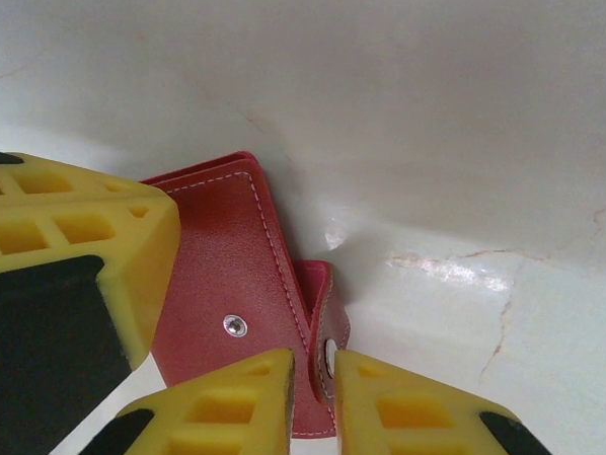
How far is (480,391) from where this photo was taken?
0.133 m

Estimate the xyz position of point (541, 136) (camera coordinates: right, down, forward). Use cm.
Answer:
(6.0, -2.3, 9.8)

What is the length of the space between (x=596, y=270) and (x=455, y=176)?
0.045 metres

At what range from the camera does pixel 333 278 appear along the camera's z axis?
132mm

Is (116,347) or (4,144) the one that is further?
(4,144)

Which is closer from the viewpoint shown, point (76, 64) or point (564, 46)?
point (564, 46)

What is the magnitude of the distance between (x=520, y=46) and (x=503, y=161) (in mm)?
28

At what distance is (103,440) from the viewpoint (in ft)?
0.186

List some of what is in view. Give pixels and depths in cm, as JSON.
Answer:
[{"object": "silver snap button", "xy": [234, 325], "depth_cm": 13.9}]

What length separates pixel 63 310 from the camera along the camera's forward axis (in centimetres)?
7.1

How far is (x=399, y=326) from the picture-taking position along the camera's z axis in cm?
13.4

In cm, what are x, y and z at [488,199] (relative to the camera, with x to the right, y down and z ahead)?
(5.1, -0.8, 10.8)

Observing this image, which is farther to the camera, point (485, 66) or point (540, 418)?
point (540, 418)

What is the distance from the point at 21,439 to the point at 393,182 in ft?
0.344

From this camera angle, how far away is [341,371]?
7.9 centimetres

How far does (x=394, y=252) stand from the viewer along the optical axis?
0.409 feet

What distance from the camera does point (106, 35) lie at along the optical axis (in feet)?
0.428

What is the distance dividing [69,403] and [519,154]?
0.393ft
